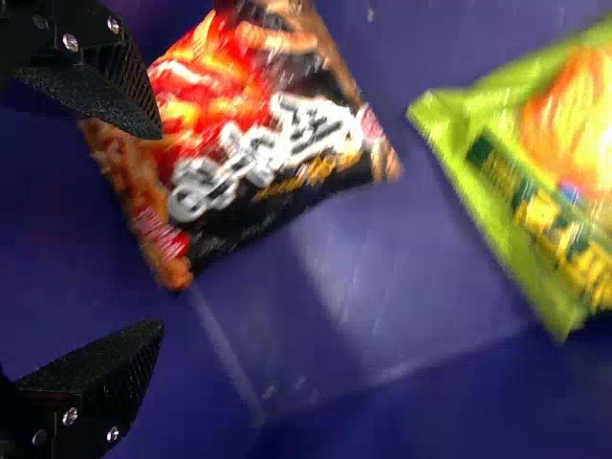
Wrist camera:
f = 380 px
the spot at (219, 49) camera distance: 247 mm.
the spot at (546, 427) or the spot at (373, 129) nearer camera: The spot at (546, 427).
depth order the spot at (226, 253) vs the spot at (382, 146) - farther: The spot at (226, 253).
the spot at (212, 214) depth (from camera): 274 mm.
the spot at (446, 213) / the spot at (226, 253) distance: 165 mm.
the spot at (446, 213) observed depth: 261 mm.
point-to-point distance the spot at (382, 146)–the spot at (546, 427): 179 mm.
